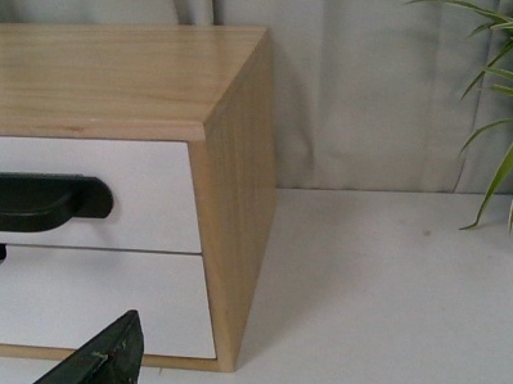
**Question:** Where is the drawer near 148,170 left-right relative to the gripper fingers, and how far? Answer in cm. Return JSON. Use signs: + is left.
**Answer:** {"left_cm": 9.9}

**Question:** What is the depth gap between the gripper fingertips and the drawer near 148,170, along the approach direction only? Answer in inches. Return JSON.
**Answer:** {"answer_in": 7.8}

